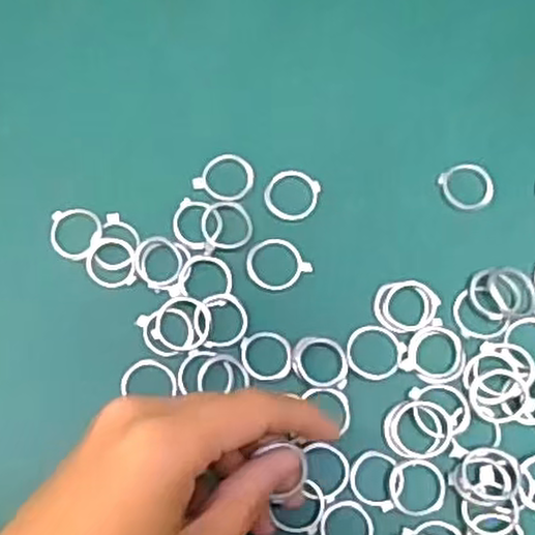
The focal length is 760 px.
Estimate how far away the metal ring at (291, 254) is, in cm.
31.2
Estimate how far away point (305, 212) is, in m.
0.316
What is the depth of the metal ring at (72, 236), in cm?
31.7
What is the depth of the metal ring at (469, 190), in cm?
31.5
